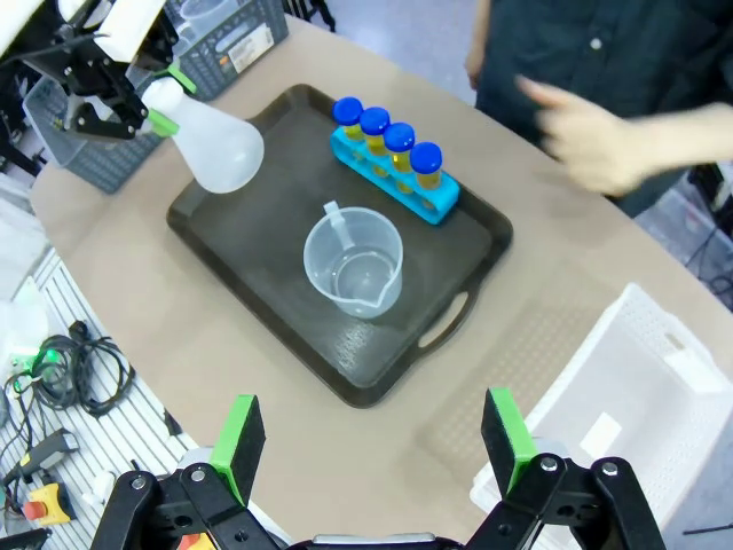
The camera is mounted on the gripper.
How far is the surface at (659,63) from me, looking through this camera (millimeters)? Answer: The surface at (659,63) sits about 356 mm away.
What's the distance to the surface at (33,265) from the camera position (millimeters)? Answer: 824 mm from the camera.
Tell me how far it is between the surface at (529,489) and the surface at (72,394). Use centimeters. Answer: About 82.5 cm.
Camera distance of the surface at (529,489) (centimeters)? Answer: Roughly 8.4 cm.
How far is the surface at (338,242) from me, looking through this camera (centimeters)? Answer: Roughly 45.2 cm from the viewpoint.
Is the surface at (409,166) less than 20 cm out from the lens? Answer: no
